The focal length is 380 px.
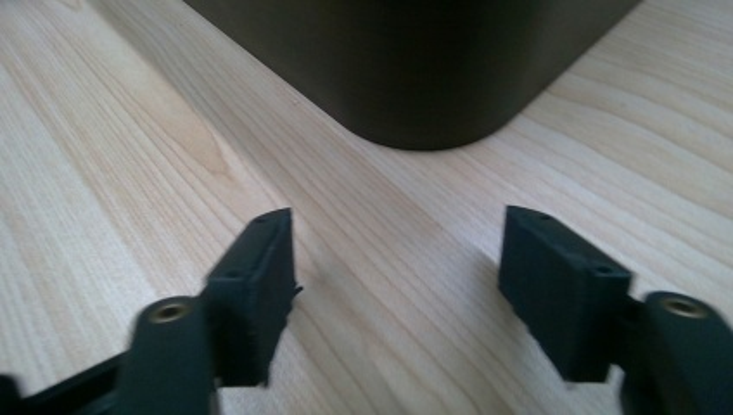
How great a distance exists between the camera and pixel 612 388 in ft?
0.292

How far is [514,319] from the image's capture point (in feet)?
0.332

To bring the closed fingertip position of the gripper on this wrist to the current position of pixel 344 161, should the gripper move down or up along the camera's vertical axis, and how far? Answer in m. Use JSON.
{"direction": "up", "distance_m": 0.022}

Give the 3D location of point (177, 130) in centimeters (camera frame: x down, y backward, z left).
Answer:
(-2.9, -14.3, 7.2)

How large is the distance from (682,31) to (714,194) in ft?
0.254

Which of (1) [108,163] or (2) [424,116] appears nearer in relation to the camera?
(2) [424,116]

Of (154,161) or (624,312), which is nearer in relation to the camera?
(624,312)

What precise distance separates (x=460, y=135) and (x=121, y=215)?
0.116 m

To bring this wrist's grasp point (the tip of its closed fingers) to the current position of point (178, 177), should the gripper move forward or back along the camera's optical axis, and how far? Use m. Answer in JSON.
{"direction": "forward", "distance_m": 0.019}

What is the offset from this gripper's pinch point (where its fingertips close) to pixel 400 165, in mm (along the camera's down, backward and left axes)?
(-21, -15, -3)

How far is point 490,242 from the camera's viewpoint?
11.2 centimetres

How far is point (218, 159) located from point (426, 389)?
0.331ft

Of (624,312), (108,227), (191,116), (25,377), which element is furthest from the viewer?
(191,116)

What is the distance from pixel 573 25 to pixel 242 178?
116 mm

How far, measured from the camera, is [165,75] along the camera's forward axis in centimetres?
15.8

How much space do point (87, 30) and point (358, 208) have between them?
166 millimetres

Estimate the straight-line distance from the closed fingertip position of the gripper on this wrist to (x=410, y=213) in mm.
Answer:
9

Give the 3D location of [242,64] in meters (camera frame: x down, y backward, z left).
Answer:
(-0.060, -0.158, 0.052)

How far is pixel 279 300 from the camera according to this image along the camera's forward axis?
0.077 metres

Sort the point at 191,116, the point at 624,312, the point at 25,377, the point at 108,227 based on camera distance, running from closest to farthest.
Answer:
the point at 624,312 < the point at 25,377 < the point at 108,227 < the point at 191,116

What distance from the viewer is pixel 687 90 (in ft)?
0.442

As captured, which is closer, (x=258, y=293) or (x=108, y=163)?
(x=258, y=293)

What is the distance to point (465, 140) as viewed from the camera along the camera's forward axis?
0.414 ft

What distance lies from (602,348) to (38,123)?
20.1cm

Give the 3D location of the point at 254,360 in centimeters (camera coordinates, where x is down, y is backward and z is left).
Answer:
(2.7, -6.5, 1.9)

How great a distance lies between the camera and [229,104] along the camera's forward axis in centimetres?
14.7

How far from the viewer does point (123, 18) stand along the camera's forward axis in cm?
18.0
